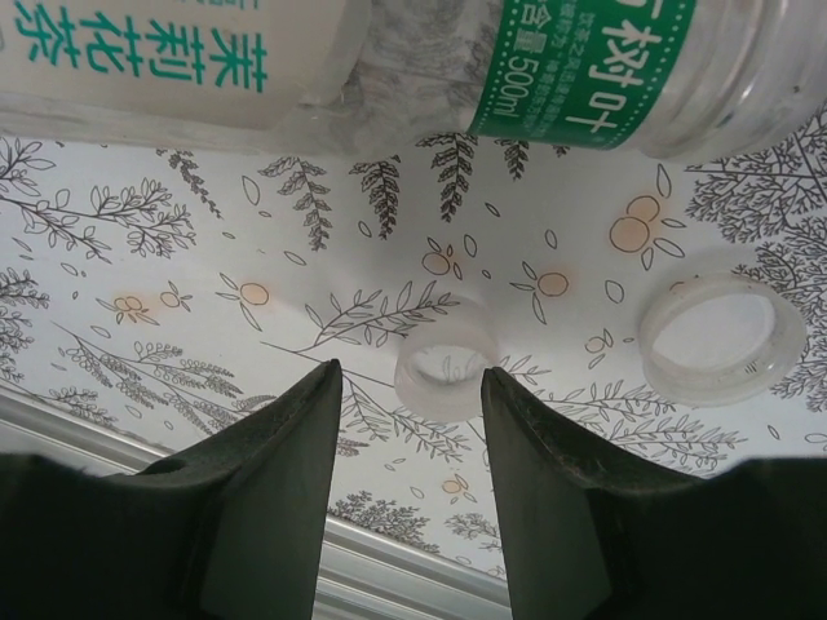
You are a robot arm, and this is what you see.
Query: If a person has spotted the small translucent cap at (x=446, y=363), is looking leftward in the picture the right advice for finding the wider white cap at (x=722, y=341)?
Result: no
Query: If the wrist camera were rolled a full turn about its viewing axis before the shot, which side of the small translucent cap at (x=446, y=363) would the wider white cap at (x=722, y=341) appear on, right or left?
Result: right
